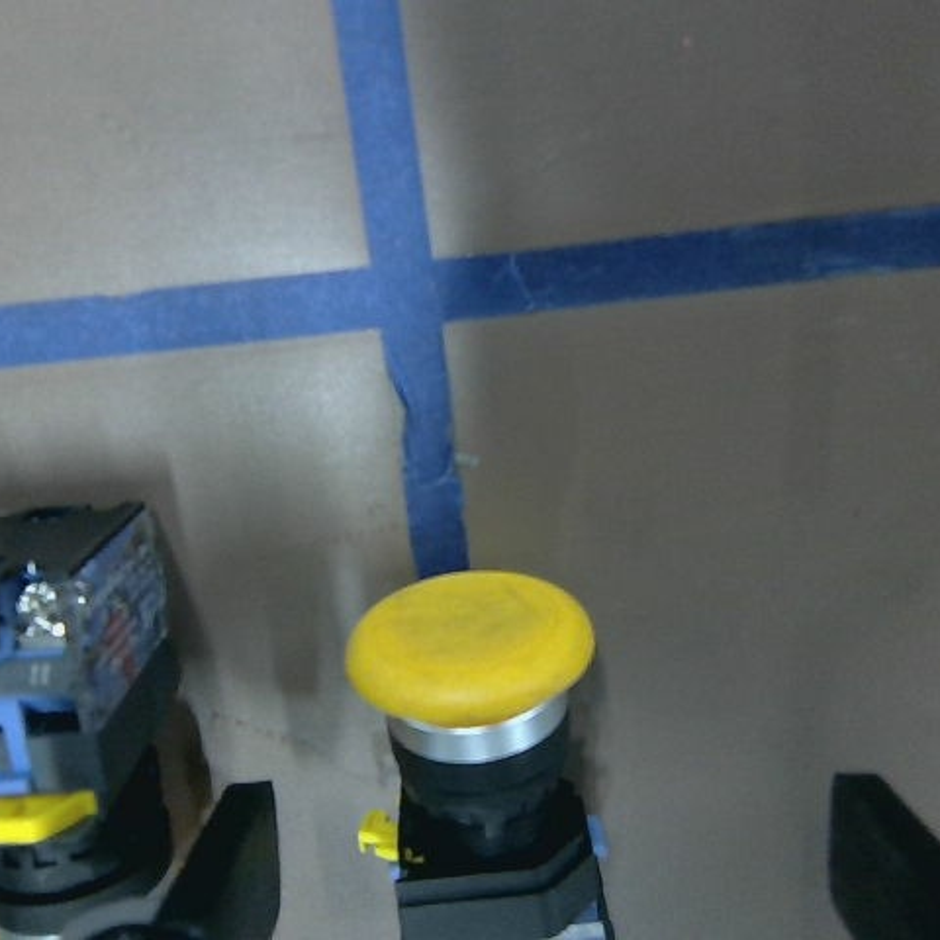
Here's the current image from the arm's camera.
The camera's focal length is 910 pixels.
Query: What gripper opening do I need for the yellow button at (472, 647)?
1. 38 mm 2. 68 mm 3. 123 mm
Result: 1
